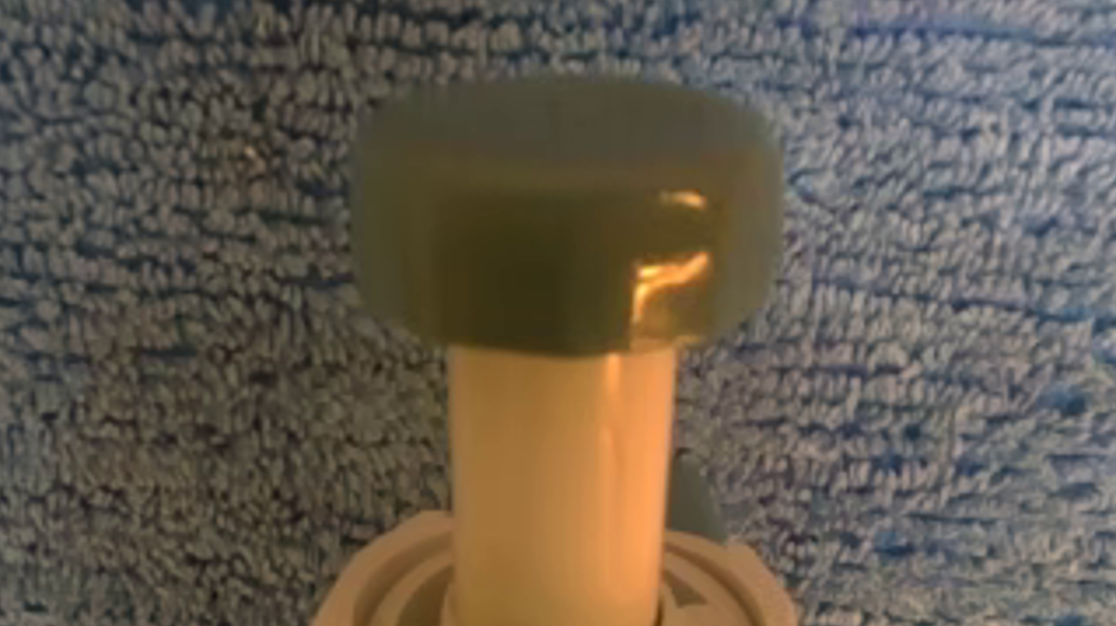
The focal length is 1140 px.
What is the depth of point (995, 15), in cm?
9.1
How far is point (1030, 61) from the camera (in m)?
0.092
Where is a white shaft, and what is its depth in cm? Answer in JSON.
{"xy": [558, 417], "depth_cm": 7.0}
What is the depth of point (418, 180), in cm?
6.6
